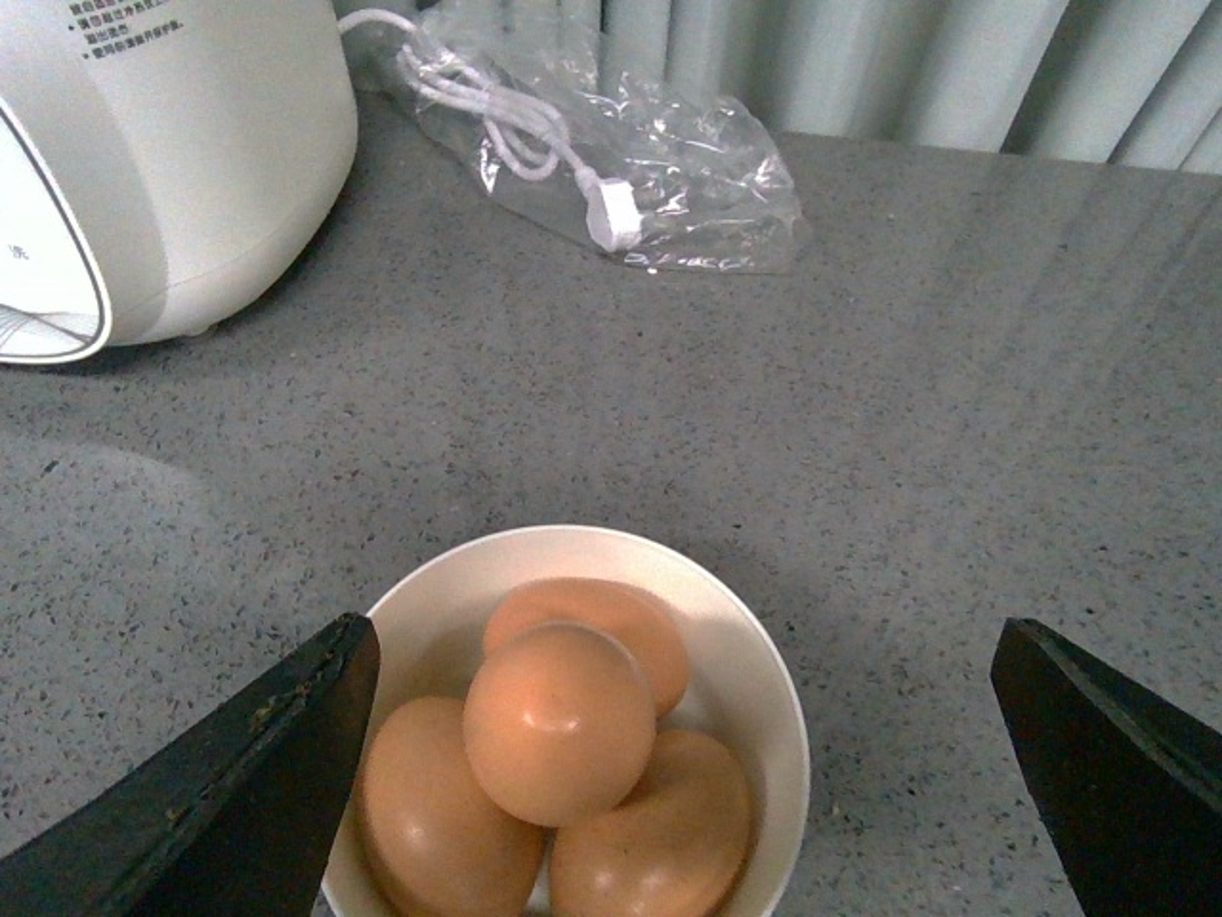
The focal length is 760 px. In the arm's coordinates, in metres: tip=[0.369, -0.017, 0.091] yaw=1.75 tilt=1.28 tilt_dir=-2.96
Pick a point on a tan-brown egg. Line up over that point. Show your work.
Tan-brown egg: pixel (663, 854)
Where the gripper would land: (636, 852)
Gap right in the picture ≈ 0.006 m
Gap up in the picture ≈ 0.000 m
Picture right, in the arm's axes = (cos(yaw), sin(yaw)) = (cos(1.75), sin(1.75)) = (-0.178, 0.984)
Picture up, in the arm's axes = (-sin(yaw), cos(yaw)) = (-0.984, -0.178)
Move = gap right * picture right + gap up * picture up = 0.006 * (-0.178, 0.984) + 0.000 * (-0.984, -0.178) = (-0.001, 0.006) m
Goal = tip + move = (0.369, -0.017) + (-0.001, 0.006) = (0.368, -0.011) m
Length of the move = sqrt((-0.001)^2 + 0.006^2) = 0.006 m
Lined up before the move (within 0.02 m)? 0.006 < 0.02, so yes
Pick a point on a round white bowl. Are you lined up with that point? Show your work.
Round white bowl: pixel (430, 619)
Where the gripper would land: (636, 852)
Gap right in the picture ≈ -0.054 m
Gap up in the picture ≈ 0.059 m
Picture right, in the arm's axes = (cos(yaw), sin(yaw)) = (cos(1.75), sin(1.75)) = (-0.178, 0.984)
Picture up, in the arm's axes = (-sin(yaw), cos(yaw)) = (-0.984, -0.178)
Move = gap right * picture right + gap up * picture up = -0.054 * (-0.178, 0.984) + 0.059 * (-0.984, -0.178) = (-0.048, -0.064) m
Goal = tip + move = (0.369, -0.017) + (-0.048, -0.064) = (0.321, -0.081) m
Length of the move = sqrt((-0.048)^2 + (-0.064)^2) = 0.080 m
Lined up (within 0.02 m)? 0.080 >= 0.02, so no
